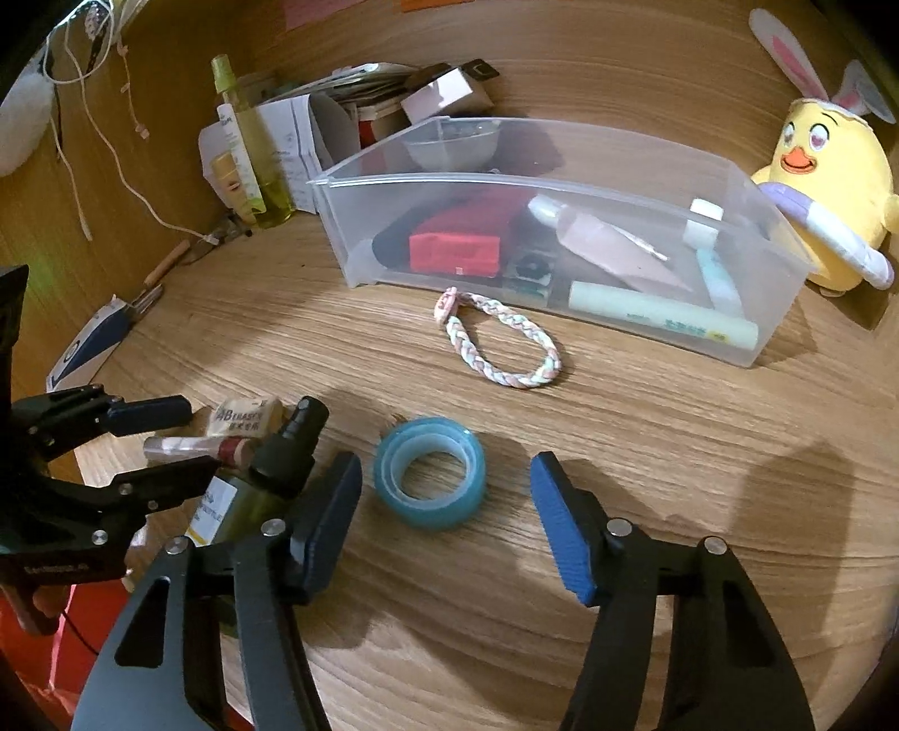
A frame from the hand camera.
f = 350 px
- Can you tell me if the storage box near <632, 232> is right or left of the tape roll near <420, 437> in this shot?
- right
- Which vertical direction in the frame gets the storage box near <632, 232> over to the tape roll?
- down
- Assess: is the tape roll too wide for a finger spread of 0.02 m?
- yes
